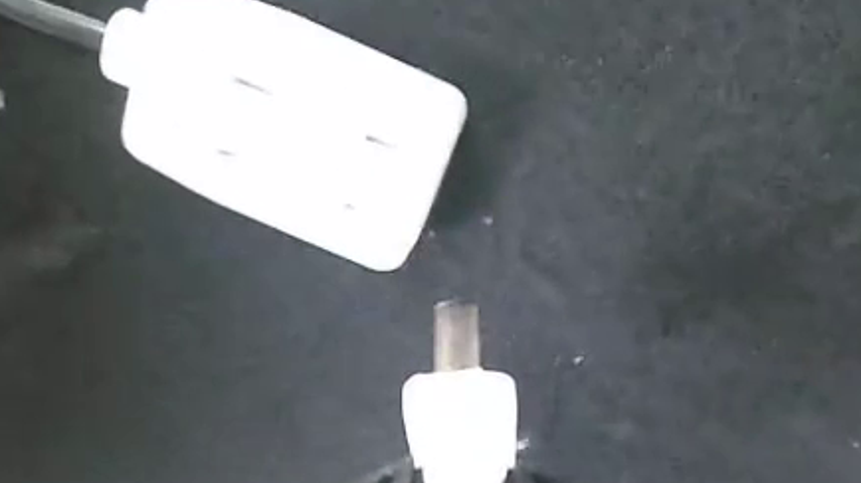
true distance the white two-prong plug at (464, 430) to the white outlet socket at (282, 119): 6 centimetres.
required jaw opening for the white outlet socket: 3 centimetres.
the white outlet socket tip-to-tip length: 6 centimetres.
